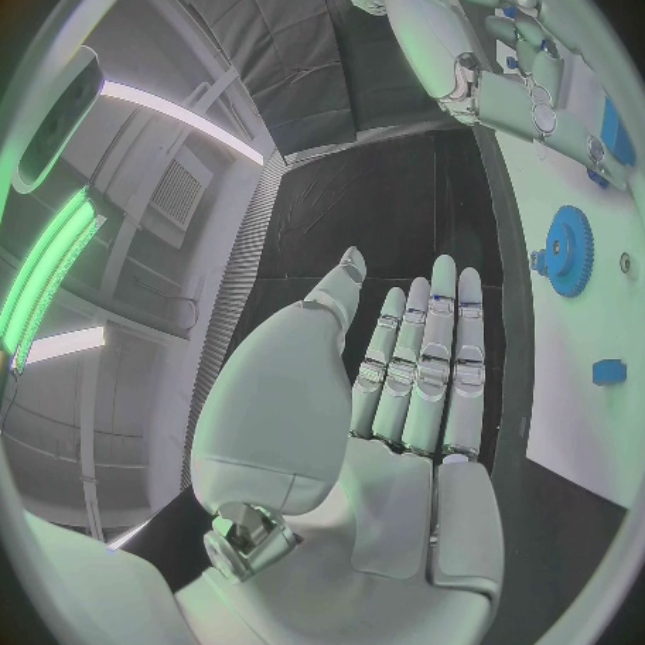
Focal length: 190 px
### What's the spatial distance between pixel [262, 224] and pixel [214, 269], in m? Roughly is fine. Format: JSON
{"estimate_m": 0.56}

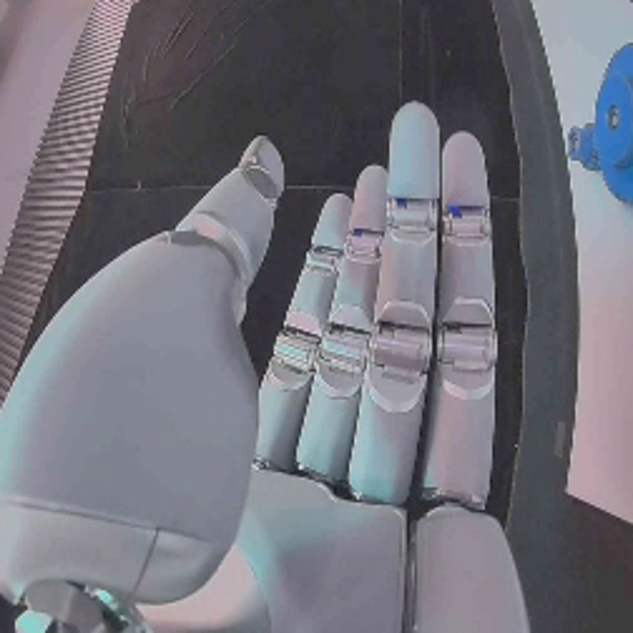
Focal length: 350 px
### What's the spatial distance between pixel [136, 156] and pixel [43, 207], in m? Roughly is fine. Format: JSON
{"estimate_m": 0.49}

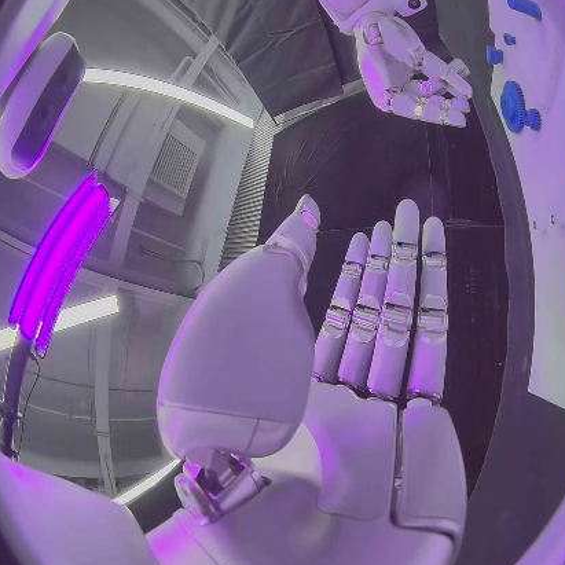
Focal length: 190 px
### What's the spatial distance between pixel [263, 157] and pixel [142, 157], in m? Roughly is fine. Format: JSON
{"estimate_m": 1.06}

